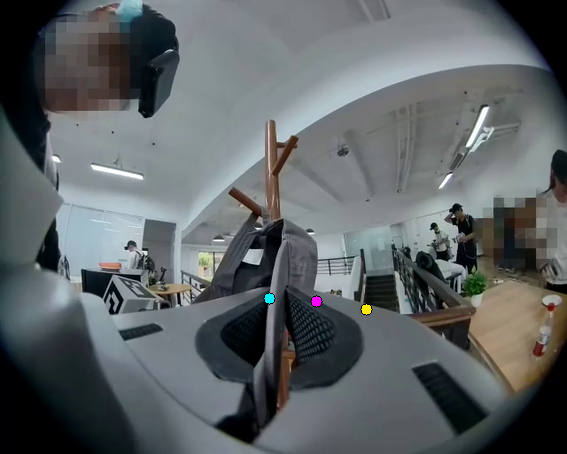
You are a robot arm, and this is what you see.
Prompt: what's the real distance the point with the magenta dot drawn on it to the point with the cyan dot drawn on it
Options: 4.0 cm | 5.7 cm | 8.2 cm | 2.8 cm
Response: 2.8 cm

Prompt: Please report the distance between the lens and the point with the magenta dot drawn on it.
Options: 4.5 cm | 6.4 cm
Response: 6.4 cm

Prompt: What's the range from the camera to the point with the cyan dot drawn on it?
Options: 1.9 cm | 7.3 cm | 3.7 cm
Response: 7.3 cm

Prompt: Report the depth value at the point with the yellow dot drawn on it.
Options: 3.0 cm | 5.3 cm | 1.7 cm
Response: 5.3 cm

